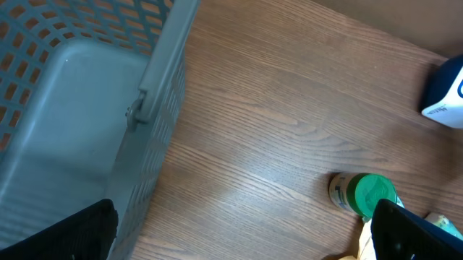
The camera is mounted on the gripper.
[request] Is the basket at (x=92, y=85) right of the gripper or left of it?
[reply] left
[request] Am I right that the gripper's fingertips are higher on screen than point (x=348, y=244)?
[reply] yes
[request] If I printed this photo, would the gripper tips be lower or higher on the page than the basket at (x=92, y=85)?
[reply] lower
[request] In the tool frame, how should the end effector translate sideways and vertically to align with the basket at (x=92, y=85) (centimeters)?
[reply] left 24.9 cm, then down 3.8 cm
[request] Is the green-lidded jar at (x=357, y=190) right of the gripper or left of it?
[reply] right
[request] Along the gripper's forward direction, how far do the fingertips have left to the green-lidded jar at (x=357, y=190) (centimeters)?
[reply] 15.7 cm
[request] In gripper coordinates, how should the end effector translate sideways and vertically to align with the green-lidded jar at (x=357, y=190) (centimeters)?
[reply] right 15.6 cm, then down 12.2 cm
